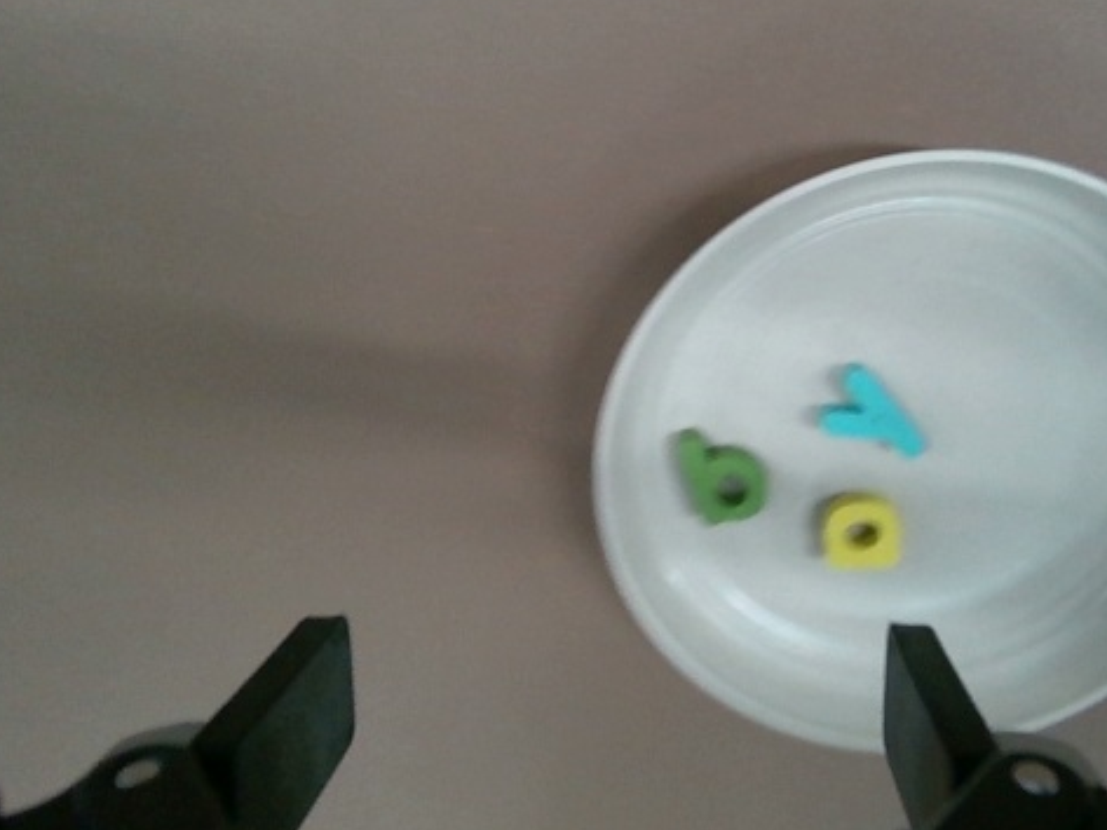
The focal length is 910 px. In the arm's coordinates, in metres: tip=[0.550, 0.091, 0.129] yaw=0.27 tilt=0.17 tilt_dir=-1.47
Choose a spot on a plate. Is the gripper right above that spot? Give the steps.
Plate: at (1068, 355)
Going straight down, the gripper lands at: (657, 398)
Gap right in the picture ≈ 0.127 m
Gap up in the picture ≈ 0.012 m
Picture right, in the arm's axes = (cos(yaw), sin(yaw)) = (cos(0.27), sin(0.27)) = (0.964, 0.267)
Picture up, in the arm's axes = (-sin(yaw), cos(yaw)) = (-0.267, 0.964)
Move = gap right * picture right + gap up * picture up = 0.127 * (0.964, 0.267) + 0.012 * (-0.267, 0.964) = (0.119, 0.045) m
Goal = tip + move = (0.550, 0.091) + (0.119, 0.045) = (0.669, 0.136) m
Length of the move = sqrt(0.119^2 + 0.045^2) = 0.127 m
Lined up (within 0.02 m)? 0.127 >= 0.02, so no
